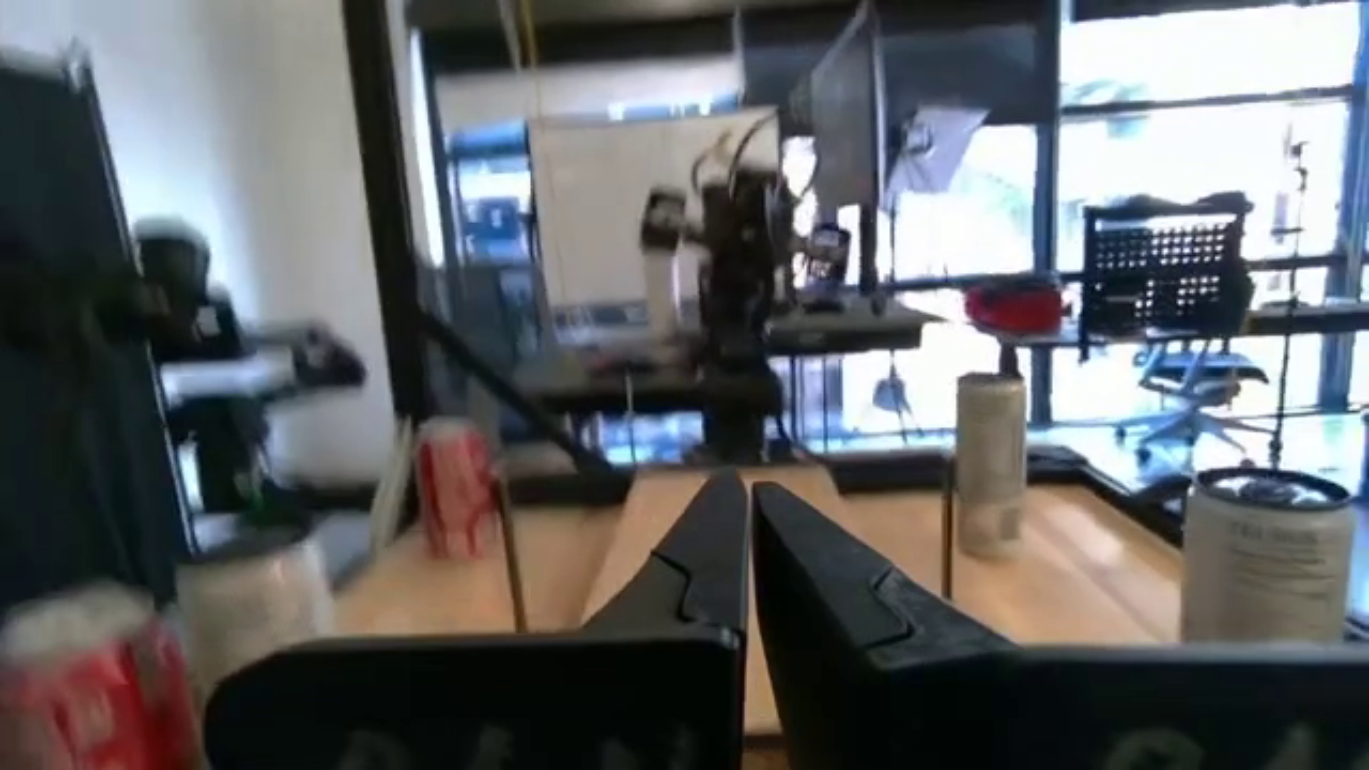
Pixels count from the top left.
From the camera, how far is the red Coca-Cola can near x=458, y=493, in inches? Around 25.3 inches.
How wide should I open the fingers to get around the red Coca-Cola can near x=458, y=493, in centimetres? Around 6.7 centimetres.
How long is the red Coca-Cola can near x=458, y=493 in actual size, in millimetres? Around 126 millimetres.
